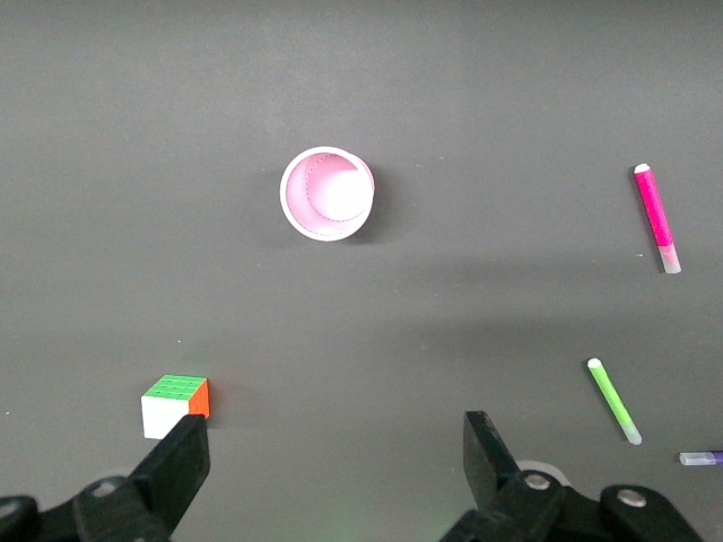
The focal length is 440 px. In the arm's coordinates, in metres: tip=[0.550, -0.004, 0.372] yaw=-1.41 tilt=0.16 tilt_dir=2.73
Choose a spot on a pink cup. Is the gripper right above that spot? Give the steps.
Pink cup: at (329, 195)
Going straight down, the gripper lands at: (384, 256)
Offset right in the picture ≈ -0.063 m
Offset up in the picture ≈ 0.074 m
Picture right, in the arm's axes = (cos(yaw), sin(yaw)) = (cos(-1.41), sin(-1.41)) = (0.160, -0.987)
Picture up, in the arm's axes = (-sin(yaw), cos(yaw)) = (0.987, 0.160)
Move = offset right * picture right + offset up * picture up = -0.063 * (0.160, -0.987) + 0.074 * (0.987, 0.160) = (0.063, 0.074) m
Target = tip + move = (0.550, -0.004) + (0.063, 0.074) = (0.613, 0.070) m
Length of the move = sqrt(0.063^2 + 0.074^2) = 0.097 m
Lined up (within 0.02 m)? 0.097 >= 0.02, so no
